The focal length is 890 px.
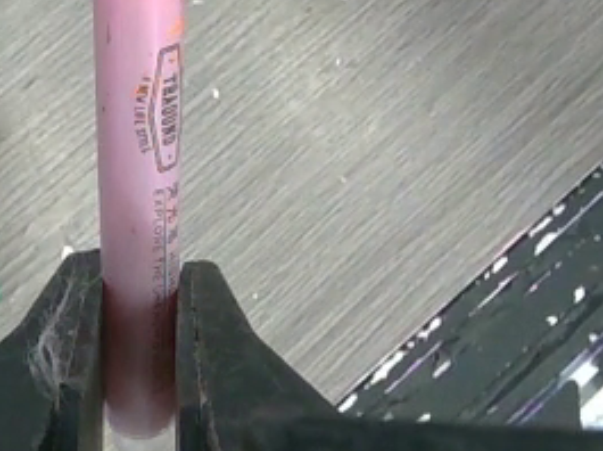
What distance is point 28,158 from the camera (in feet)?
0.98

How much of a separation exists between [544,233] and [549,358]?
54mm

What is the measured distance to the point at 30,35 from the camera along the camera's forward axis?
0.29 meters

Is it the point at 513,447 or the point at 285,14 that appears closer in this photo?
the point at 513,447

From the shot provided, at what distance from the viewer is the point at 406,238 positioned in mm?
364

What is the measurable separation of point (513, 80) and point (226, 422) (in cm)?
31.4

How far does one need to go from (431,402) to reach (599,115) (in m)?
0.14

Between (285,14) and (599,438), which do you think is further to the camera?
(285,14)

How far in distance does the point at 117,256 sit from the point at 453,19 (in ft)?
0.85

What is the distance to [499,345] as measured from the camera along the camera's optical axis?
39.0 centimetres

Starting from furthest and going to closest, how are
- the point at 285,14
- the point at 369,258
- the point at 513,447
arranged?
the point at 369,258, the point at 285,14, the point at 513,447

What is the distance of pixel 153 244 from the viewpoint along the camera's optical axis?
129 millimetres

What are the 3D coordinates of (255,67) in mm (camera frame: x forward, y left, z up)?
(327, 17, 58)

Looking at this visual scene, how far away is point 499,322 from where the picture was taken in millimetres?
388

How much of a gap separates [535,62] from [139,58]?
0.940 ft

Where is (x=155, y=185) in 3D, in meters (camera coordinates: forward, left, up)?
(0.126, 0.021, 0.006)

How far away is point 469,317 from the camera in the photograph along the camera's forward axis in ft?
1.25

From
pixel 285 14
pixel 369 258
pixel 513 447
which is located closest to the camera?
pixel 513 447

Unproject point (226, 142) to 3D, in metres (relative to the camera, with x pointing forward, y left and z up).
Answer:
(0.327, 0.028, 0.031)

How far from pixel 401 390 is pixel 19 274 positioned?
16.2cm

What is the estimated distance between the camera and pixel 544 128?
15.04 inches

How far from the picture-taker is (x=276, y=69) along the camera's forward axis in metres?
0.33
